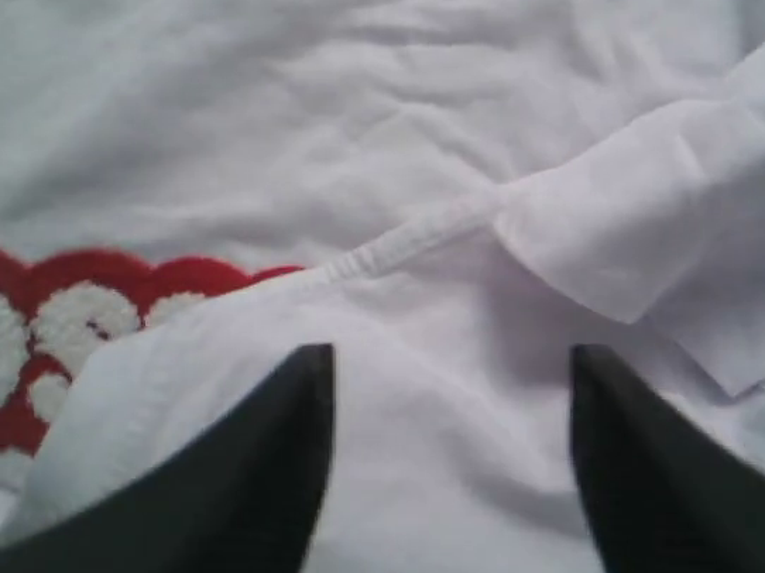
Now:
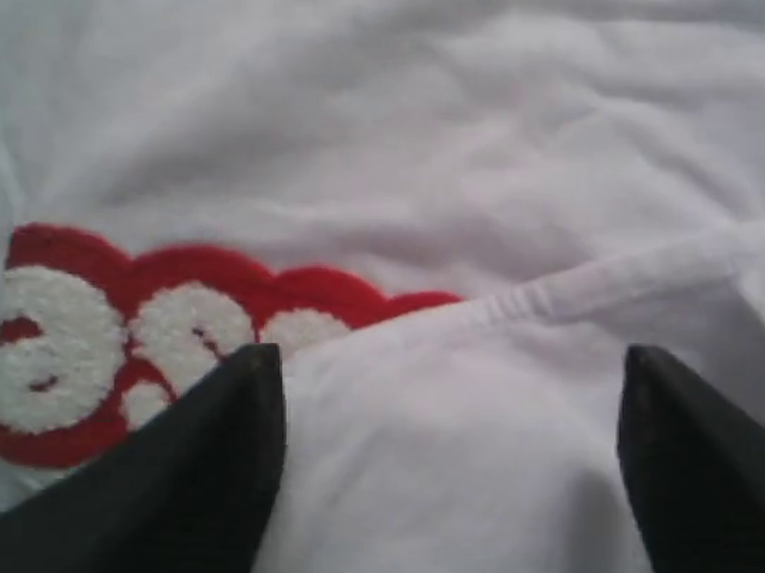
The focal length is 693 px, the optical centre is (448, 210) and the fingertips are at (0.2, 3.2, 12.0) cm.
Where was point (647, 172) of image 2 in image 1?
[434, 155]
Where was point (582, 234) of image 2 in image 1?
[391, 206]
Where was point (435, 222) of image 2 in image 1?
[281, 209]
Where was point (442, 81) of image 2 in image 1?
[279, 96]
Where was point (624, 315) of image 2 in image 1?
[424, 262]
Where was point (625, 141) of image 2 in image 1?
[419, 133]
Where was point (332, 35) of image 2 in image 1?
[190, 64]
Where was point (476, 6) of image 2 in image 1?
[302, 37]
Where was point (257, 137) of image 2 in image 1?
[133, 152]
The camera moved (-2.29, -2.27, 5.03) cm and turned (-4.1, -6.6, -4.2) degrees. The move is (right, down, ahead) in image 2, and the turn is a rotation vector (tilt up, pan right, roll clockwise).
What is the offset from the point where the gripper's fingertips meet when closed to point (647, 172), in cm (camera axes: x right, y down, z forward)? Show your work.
Same point in image 1: (434, 155)
Lens distortion: small
Corrected for the turn = (434, 155) rotated by (4.1, 6.6, 4.2) degrees = (520, 106)
Shift in x = 520 - 647 = -127 px
Pixels from centre = 520 - 448 = 72 px
Depth = (focal length * move right - pixels from centre * move ahead) / shift = (693 * (-2.29) - 72 * 5.03) / (-127) = (-1586.97 - 362.16) / (-127) = -1949.13 / (-127) = 15.3 cm
Right of the camera = (x - centre x) * depth / focal length = (647 - 448) * 15.3 / 693 = 4.4 cm
Down from the camera = (y - centre y) * depth / focal length = (172 - 210) * 15.3 / 693 = -0.8 cm
Offset = (right, down, depth) - fingertips = (4.4, -0.8, 15.3) - (0.2, 3.2, 12.0) = (4.2, -4.0, 3.3) cm
Would the fingertips close on that exact spot? no
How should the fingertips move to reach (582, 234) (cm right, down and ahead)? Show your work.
Same point in image 1: (391, 206)
Lens distortion: small
Corrected for the turn = (391, 206) rotated by (4.1, 6.6, 4.2) degrees = (473, 155)
Shift in x = 473 - 582 = -109 px
Pixels from centre = 473 - 448 = 25 px
Depth = (focal length * move right - pixels from centre * move ahead) / shift = (693 * (-2.29) - 25 * 5.03) / (-109) = (-1586.97 - 125.75) / (-109) = -1712.72 / (-109) = 15.7 cm
Right of the camera = (x - centre x) * depth / focal length = (582 - 448) * 15.7 / 693 = 3.0 cm
Down from the camera = (y - centre y) * depth / focal length = (234 - 210) * 15.7 / 693 = 0.5 cm
Offset = (right, down, depth) - fingertips = (3.0, 0.5, 15.7) - (0.2, 3.2, 12.0) = (2.8, -2.7, 3.7) cm
Would the fingertips close on that exact spot? no
